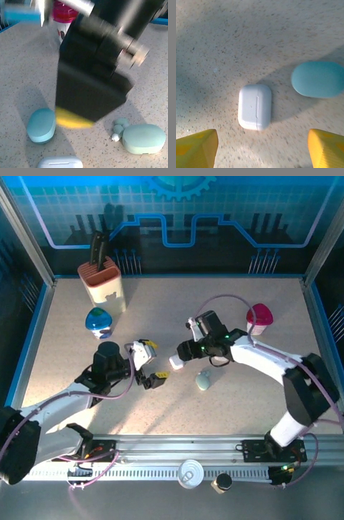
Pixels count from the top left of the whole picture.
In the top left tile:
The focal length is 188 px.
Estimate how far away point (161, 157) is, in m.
0.263
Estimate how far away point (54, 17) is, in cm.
41.0
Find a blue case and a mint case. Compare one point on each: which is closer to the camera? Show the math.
Blue case: at (41, 125), depth ≈ 28.3 cm
Mint case: at (144, 138), depth ≈ 25.6 cm
Comparison: 25.6 < 28.3
Closer: mint case
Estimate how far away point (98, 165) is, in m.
0.259
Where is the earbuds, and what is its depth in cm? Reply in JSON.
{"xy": [117, 129], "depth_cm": 28.8}
